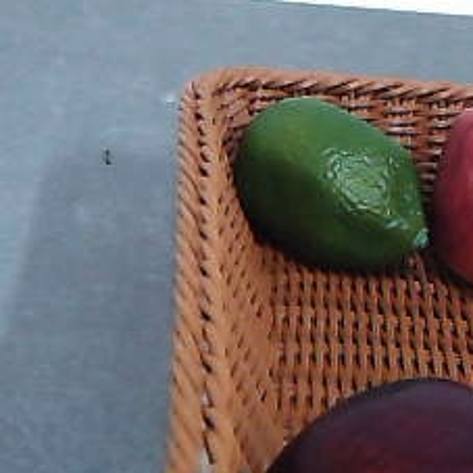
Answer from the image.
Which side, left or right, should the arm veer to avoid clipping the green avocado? left
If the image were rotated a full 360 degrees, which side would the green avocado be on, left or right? right
